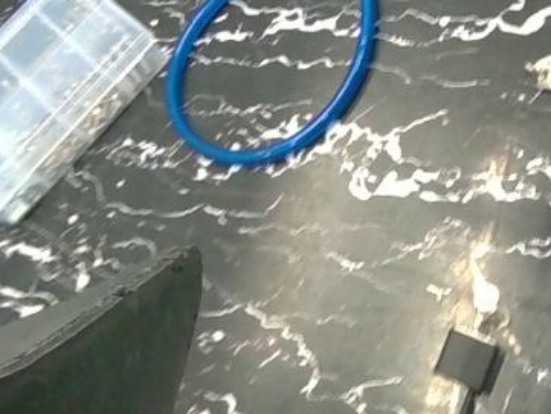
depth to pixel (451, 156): 46.4 cm
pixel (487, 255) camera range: 43.1 cm
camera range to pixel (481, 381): 39.3 cm
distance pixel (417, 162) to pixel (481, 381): 16.3 cm
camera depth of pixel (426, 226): 45.5 cm
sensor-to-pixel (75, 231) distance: 57.7 cm
